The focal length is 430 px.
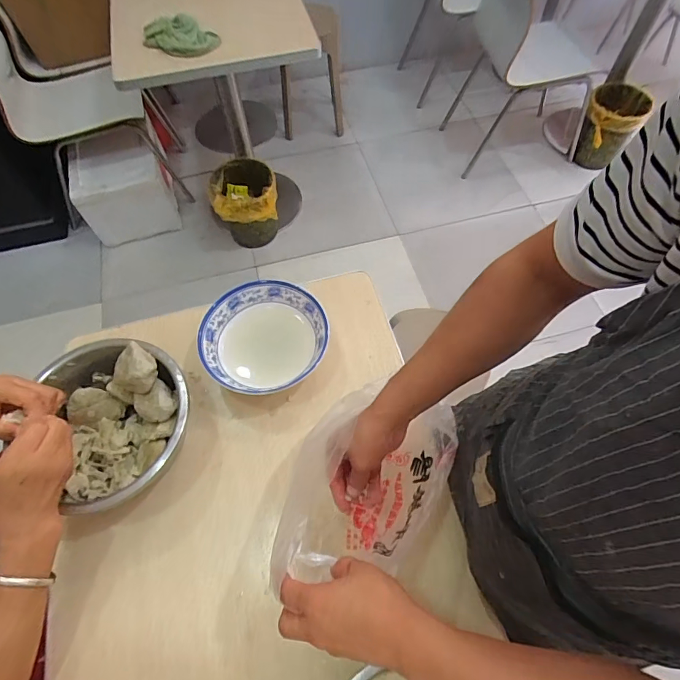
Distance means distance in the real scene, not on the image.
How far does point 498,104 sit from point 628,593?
2373mm

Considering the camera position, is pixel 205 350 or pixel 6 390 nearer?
pixel 6 390

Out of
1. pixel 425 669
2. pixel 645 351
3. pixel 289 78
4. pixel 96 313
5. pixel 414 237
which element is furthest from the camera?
pixel 289 78

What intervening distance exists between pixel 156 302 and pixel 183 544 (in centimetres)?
128.9

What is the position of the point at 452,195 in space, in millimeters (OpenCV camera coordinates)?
(515, -661, 1988)

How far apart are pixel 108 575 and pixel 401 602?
1.434ft

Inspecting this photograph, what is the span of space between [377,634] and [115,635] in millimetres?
401

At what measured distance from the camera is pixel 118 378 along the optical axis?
0.611 m

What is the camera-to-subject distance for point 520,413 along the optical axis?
16.58 inches

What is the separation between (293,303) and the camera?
28.25 inches

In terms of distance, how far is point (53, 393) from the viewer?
1.819 ft

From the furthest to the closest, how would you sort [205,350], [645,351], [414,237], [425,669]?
[414,237] > [205,350] > [425,669] > [645,351]

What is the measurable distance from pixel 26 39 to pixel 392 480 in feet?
6.497

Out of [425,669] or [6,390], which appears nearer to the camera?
[425,669]

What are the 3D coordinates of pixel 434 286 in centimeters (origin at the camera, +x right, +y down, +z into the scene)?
(39.8, -22.7, 183.8)

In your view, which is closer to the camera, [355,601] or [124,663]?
[355,601]

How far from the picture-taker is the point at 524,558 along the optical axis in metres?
0.388

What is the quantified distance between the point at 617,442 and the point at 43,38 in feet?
6.849

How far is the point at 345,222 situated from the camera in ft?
6.267

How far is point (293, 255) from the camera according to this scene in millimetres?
1826

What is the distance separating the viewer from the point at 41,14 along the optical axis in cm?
144.0

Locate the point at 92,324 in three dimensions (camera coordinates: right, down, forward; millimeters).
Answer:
(-936, -57, 1647)

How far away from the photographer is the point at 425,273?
1.836 m
